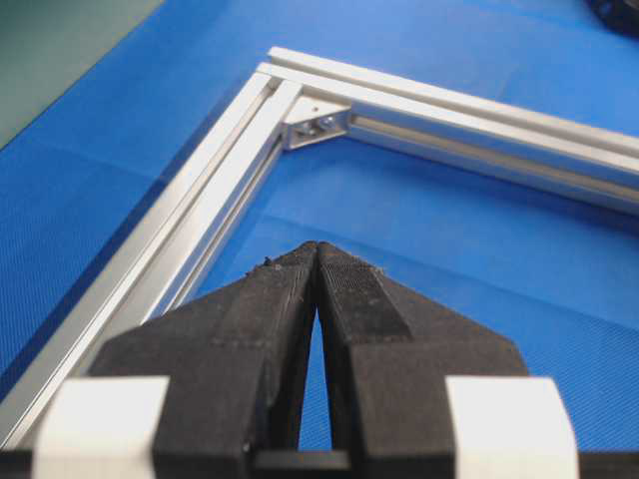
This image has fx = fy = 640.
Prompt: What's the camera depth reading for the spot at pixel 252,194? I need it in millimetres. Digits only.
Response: 333

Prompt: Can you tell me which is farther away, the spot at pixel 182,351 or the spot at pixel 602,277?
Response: spot at pixel 602,277

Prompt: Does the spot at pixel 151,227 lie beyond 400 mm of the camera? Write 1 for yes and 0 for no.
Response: 0

